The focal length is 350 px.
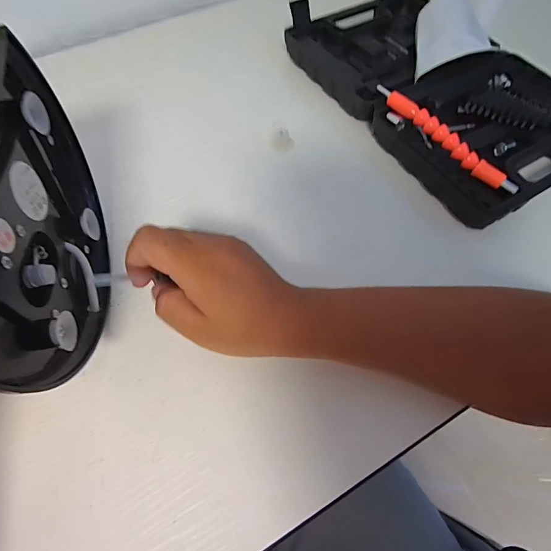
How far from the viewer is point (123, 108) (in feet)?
1.311

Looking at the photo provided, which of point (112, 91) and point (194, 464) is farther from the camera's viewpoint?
point (112, 91)

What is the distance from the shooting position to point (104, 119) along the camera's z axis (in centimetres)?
38.4

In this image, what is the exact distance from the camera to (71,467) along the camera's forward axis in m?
0.234

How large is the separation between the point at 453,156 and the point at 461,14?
19.5 centimetres

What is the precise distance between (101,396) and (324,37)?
48.6cm

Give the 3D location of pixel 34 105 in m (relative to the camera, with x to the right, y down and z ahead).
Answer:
(-0.156, -0.109, 0.229)

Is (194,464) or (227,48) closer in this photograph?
(194,464)

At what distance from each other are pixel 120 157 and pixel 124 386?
0.237 metres

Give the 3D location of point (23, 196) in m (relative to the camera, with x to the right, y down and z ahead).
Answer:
(-0.163, -0.051, 0.226)

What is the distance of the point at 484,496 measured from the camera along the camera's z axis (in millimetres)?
634

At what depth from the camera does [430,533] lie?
376 mm

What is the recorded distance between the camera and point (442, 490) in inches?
26.93

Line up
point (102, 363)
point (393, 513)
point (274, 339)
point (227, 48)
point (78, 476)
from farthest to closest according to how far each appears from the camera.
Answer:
point (227, 48) > point (393, 513) > point (102, 363) > point (78, 476) > point (274, 339)

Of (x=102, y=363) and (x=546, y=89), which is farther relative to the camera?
(x=546, y=89)

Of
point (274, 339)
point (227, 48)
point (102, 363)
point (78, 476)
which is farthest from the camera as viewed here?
point (227, 48)

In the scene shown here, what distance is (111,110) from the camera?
0.394 metres

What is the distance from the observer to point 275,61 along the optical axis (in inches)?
17.81

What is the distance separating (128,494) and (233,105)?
399 mm

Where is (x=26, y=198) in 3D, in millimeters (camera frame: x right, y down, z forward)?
(-162, -50, 228)

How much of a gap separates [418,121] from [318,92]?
138 mm

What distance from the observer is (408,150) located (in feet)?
1.153

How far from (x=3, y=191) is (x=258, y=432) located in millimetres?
223
